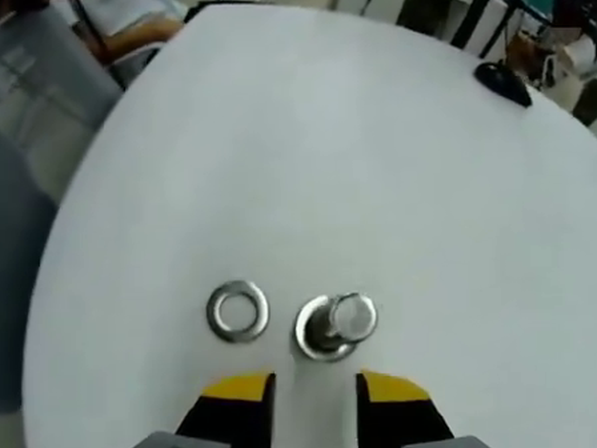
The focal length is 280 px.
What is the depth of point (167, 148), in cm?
18.9
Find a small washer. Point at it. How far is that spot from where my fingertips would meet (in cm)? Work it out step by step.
Where the fingertips would meet: at (315, 379), depth ≈ 12.5 cm
Small washer: at (235, 288), depth ≈ 15.8 cm
Ahead = object depth - fingertip depth = 15.8 - 12.5 = 3.3 cm
Right of the fingertips ≈ -4.5 cm
Down from the fingertips ≈ -4.0 cm
Total distance = sqrt(ahead^2 + right^2 + down^2) = sqrt(3.3^2 + (-4.5)^2 + (-4.0)^2) = 6.9 cm
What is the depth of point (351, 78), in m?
0.246
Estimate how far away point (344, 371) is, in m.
0.149
